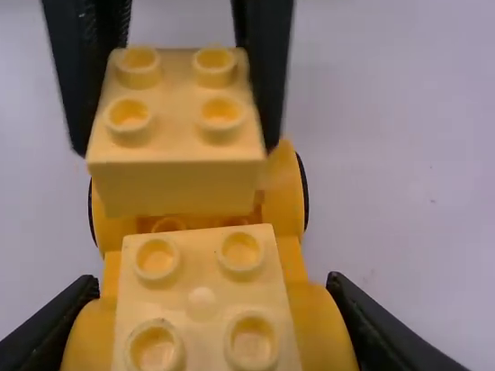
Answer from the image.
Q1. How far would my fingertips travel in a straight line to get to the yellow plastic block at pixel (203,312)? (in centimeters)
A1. About 3 cm.

